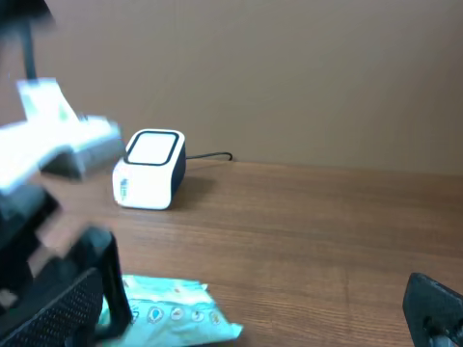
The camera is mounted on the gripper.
**Question:** If both were identical tools, which would look smaller to this wrist camera, the wipes packet located at (177, 318) or the white barcode scanner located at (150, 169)?
**Answer:** The white barcode scanner

**Question:** Would an on-camera flash light the white barcode scanner less strongly than the wipes packet located at (177, 318)?
**Answer:** Yes

**Question:** To slide the white barcode scanner away from the centre of the photo, which side of it should you push on, left or right?
**Answer:** Right

**Question:** Suppose a grasp at the current spot misses the wipes packet located at (177, 318). Seen from the camera, which side of the empty grasp is the wipes packet located at (177, 318) on, left or right?
**Answer:** Left

